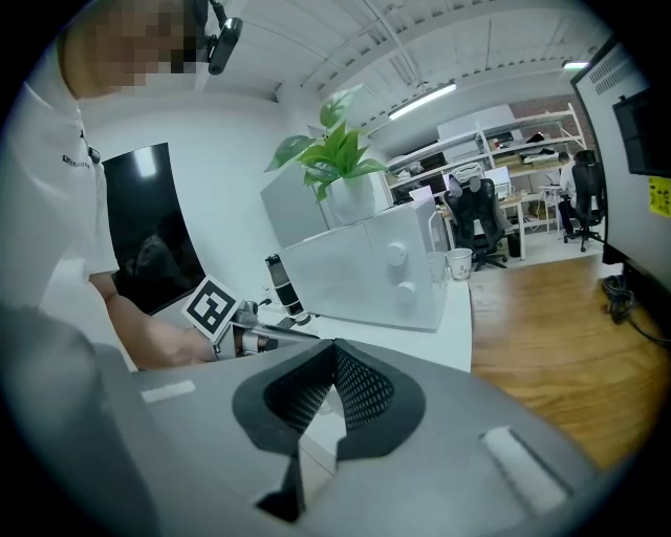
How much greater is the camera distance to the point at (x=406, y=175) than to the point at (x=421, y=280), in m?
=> 2.349
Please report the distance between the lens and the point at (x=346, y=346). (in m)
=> 0.097
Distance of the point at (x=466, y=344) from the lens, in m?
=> 0.222
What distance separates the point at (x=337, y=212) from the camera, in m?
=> 0.308
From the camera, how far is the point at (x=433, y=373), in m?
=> 0.065
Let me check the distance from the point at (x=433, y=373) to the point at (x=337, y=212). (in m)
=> 0.296
